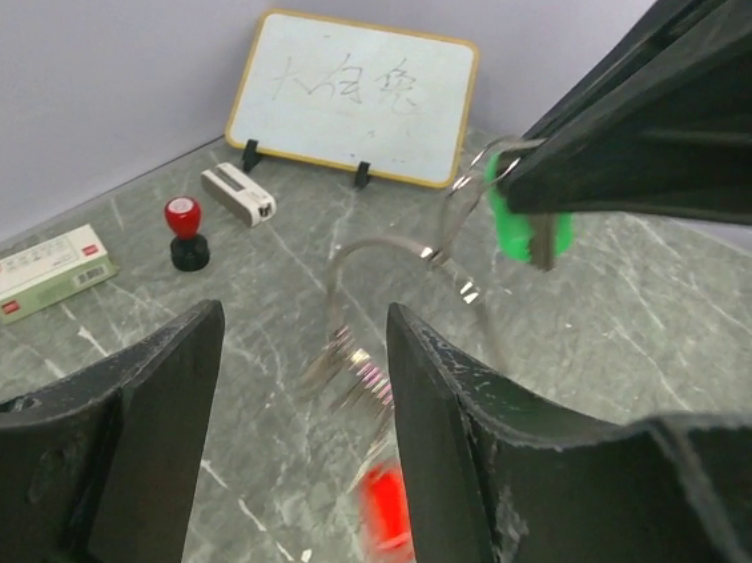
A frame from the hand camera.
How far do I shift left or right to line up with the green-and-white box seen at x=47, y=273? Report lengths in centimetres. left: 26.8 centimetres
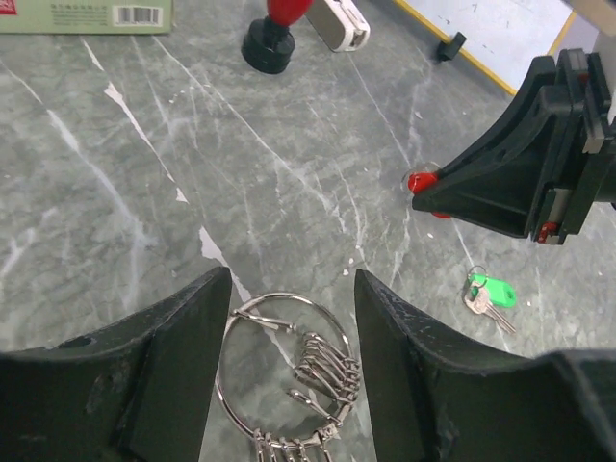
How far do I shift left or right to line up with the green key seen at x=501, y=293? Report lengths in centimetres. right: 15.7 centimetres
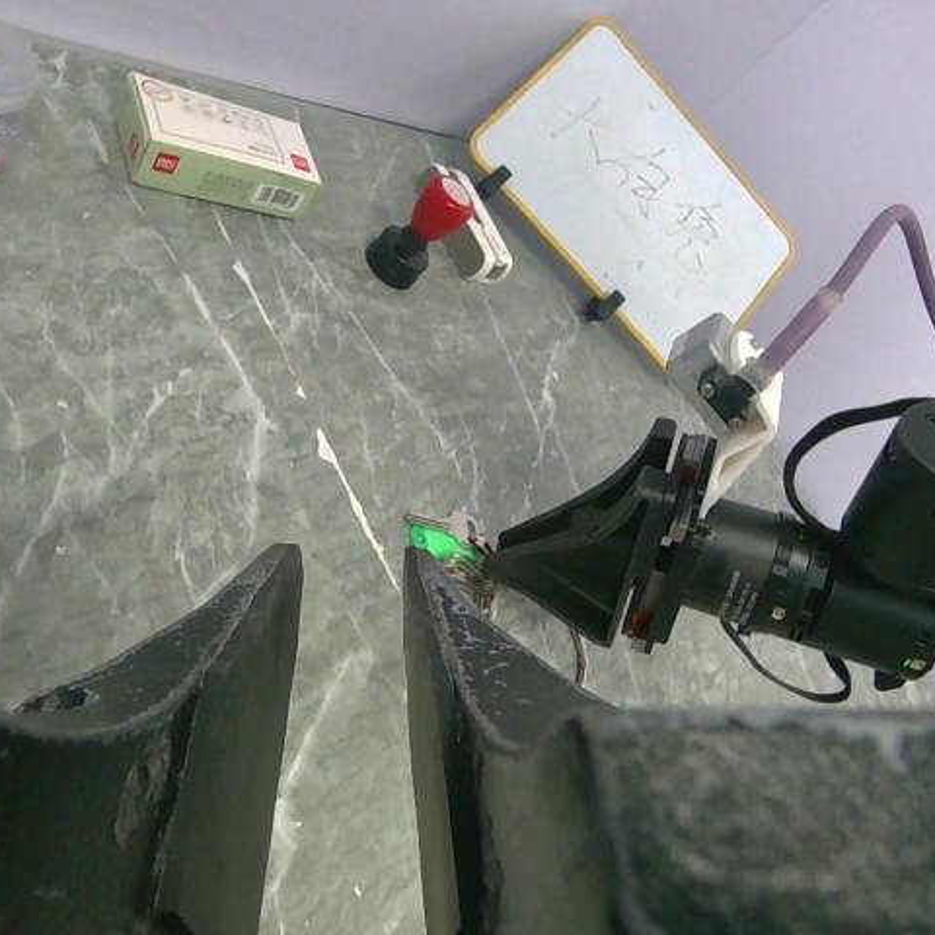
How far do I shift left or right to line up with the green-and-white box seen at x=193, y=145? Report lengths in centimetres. left: 10.8 centimetres
